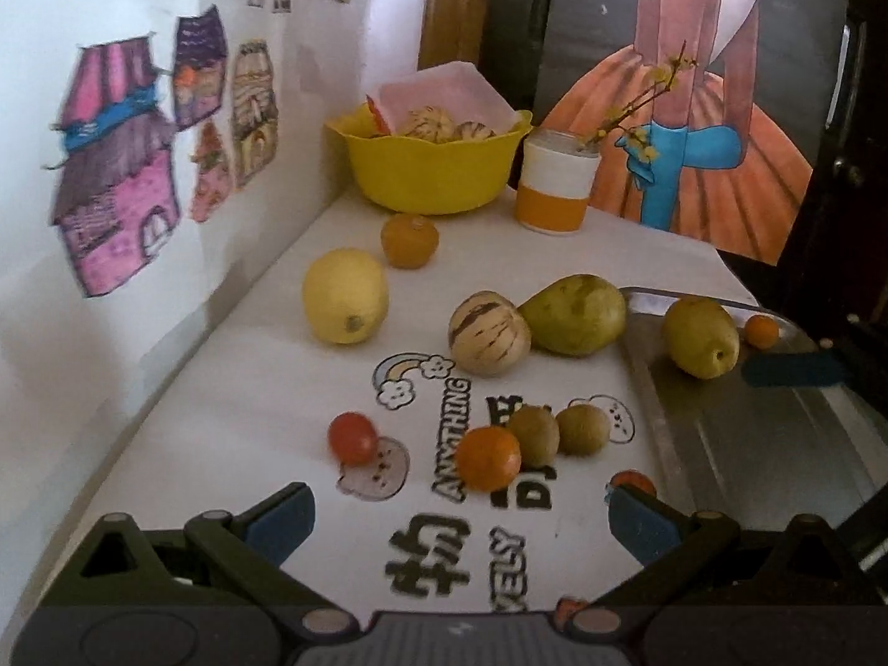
The real-world width of the small orange fruit @ (411, 239) is close to 46 millimeters.
When the metal tray @ (767, 455) and the small orange fruit @ (411, 239) are compared by camera distance, the farther is the small orange fruit.
The z-distance from the camera to the yellow bowl @ (407, 175) is 401 millimeters.
